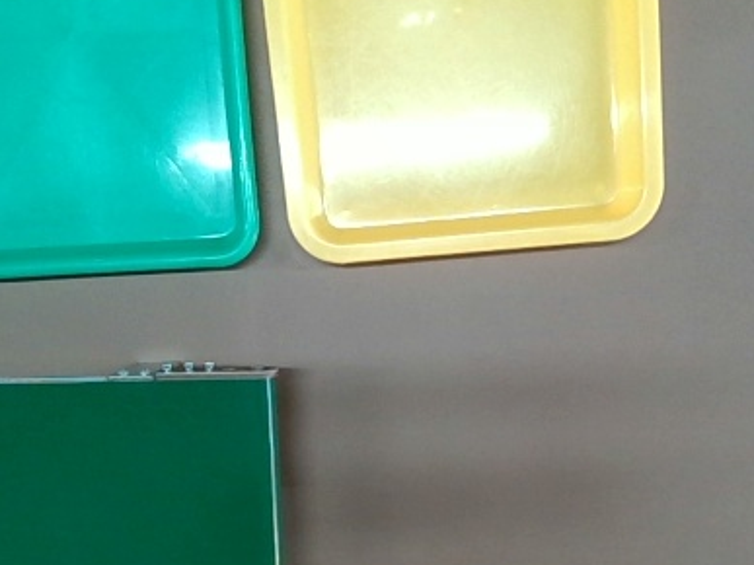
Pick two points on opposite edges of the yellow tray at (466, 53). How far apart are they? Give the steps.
True size ~ 26.5 cm
Edges: (275, 86), (659, 73)
Size in pixels = sqrt((659 - 275)**2 + (86 - 73)**2) = 384 px
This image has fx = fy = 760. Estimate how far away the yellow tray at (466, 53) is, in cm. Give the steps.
Distance = focal length * true size / size in pixels = 760 * 26.5 / 384 = 52.4 cm
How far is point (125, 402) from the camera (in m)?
0.52
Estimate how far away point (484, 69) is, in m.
0.54
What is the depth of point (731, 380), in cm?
57.3
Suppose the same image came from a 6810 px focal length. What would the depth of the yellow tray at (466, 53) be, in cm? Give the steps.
Distance = focal length * true size / size in pixels = 6810 * 26.5 / 384 = 470.0 cm
